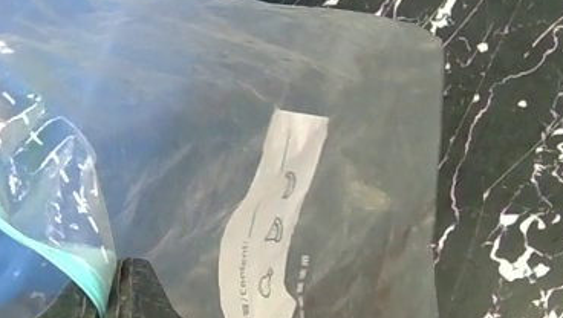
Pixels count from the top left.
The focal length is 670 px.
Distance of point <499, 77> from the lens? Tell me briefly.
Roughly 45.1 cm.
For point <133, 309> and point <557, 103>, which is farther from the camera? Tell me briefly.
Point <557, 103>, it's more distant.
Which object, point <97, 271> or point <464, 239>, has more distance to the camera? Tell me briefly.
Point <464, 239>, I'd say.
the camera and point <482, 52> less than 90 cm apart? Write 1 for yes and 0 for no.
1
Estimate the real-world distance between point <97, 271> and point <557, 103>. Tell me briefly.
My estimate is 36.8 cm.
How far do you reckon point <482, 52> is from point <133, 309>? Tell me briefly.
They're about 39.4 cm apart.
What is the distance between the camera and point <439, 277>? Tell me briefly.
Its depth is about 41.5 cm.
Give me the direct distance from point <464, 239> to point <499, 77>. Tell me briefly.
Roughly 10.7 cm in a straight line.
